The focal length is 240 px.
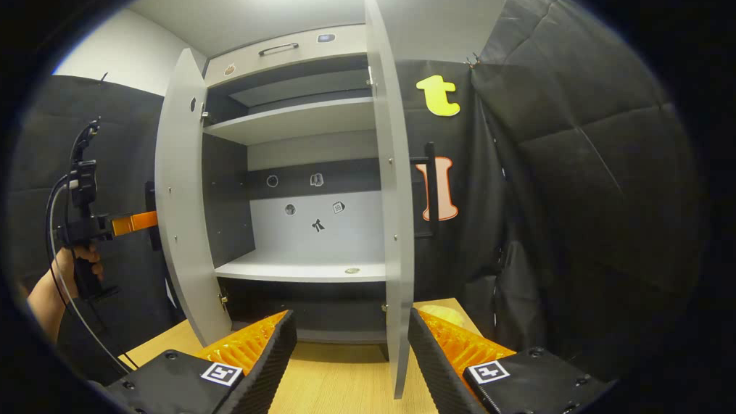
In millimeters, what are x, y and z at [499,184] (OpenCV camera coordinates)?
(605, -121, 949)

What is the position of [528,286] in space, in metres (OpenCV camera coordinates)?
(0.705, 0.378, 0.788)

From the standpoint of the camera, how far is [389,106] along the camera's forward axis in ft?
0.752

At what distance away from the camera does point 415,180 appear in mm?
1025

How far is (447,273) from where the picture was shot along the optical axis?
1069 mm

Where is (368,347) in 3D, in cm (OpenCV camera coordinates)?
(1.1, 52.1, 64.1)

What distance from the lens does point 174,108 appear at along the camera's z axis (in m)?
0.330

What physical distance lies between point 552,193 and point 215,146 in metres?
1.037

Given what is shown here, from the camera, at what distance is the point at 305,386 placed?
0.432 metres

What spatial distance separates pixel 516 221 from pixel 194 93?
125.4cm

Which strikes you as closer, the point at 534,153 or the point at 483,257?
the point at 534,153

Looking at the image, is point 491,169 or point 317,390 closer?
point 317,390

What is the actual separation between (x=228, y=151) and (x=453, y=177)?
0.939m

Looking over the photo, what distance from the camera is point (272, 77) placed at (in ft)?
1.720

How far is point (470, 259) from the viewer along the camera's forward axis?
1051 millimetres

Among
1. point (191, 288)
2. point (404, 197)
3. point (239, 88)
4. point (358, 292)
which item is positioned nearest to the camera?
point (404, 197)

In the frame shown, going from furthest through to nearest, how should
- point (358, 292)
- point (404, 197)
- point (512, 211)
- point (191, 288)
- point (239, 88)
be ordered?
point (512, 211), point (358, 292), point (239, 88), point (191, 288), point (404, 197)

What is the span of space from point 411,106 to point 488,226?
2.427 feet

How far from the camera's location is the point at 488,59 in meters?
0.726

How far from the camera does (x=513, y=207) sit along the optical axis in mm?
887

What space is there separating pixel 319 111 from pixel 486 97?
844mm

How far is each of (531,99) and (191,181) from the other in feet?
3.296

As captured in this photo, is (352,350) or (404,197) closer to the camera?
(404,197)
